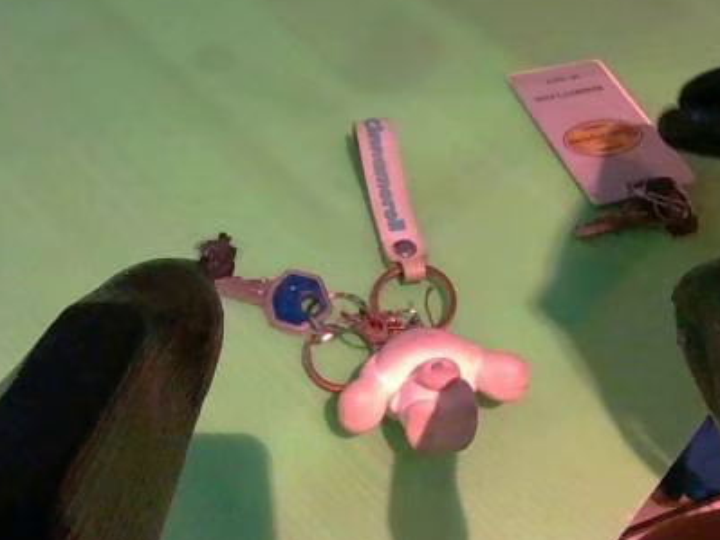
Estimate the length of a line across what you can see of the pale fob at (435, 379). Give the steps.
Actual span ≈ 3.4 cm
Opposite edges: (418, 449), (447, 333)
Span in the image = √((447 − 418)² + (449 − 333)²) = 120 px
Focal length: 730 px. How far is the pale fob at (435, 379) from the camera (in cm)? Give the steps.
Distance from the camera = focal length × actual span / span in the image = 730 × 3.4 / 120 = 20.7 cm
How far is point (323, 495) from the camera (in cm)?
21.3
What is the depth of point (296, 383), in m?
0.231
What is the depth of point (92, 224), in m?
0.256
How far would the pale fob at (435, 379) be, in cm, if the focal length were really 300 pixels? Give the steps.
Distance from the camera = focal length × actual span / span in the image = 300 × 3.4 / 120 = 8.5 cm
